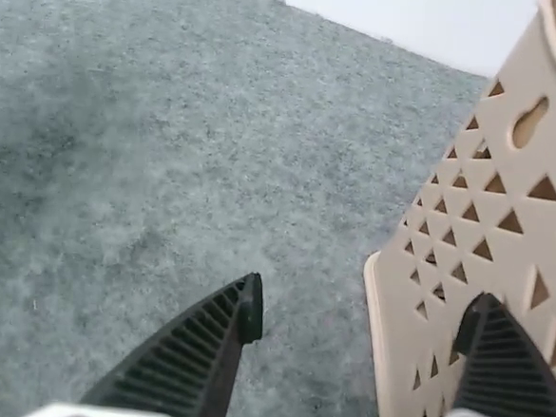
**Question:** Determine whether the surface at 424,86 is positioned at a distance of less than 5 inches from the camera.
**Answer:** Nope.

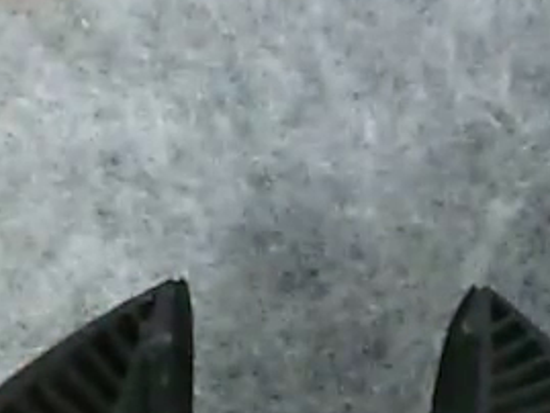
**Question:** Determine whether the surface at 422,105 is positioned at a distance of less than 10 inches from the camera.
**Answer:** Yep.

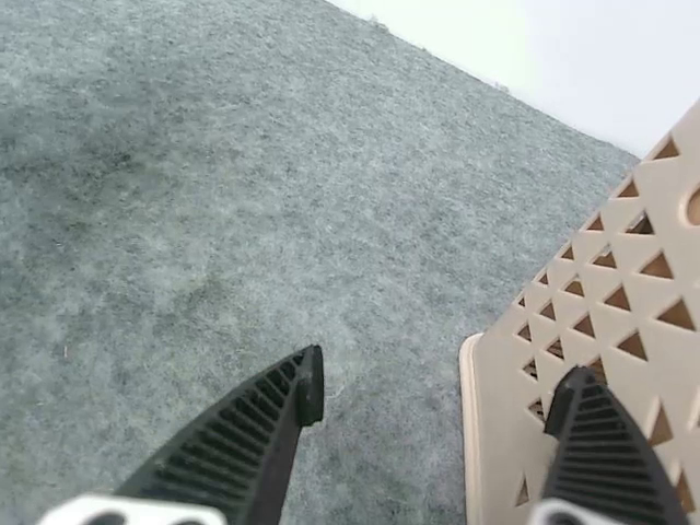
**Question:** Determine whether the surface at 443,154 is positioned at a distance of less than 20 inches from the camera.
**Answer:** Yep.

